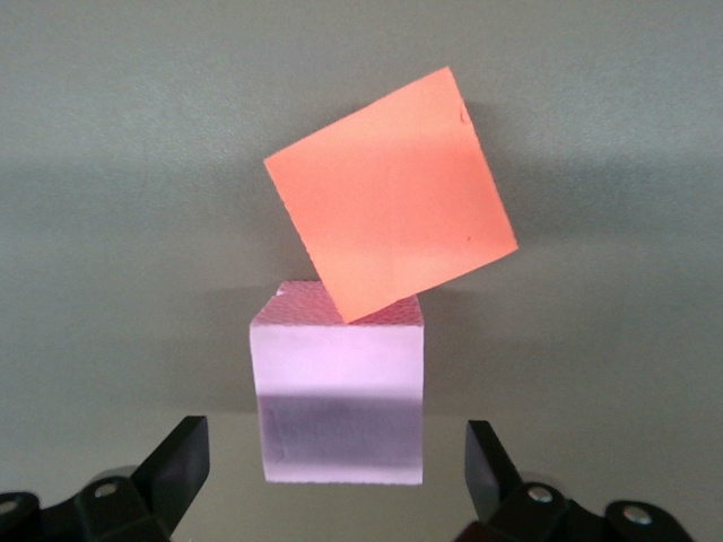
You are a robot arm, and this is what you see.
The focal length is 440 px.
[request] What's the move from fingertips to the pale pink block seen at x=340, y=384, per gripper axis, in cm?
[reply] Relative to the jaws and in their own frame, the pale pink block seen at x=340, y=384 is 0.2 centimetres right, 2.6 centimetres up and 1.2 centimetres back.
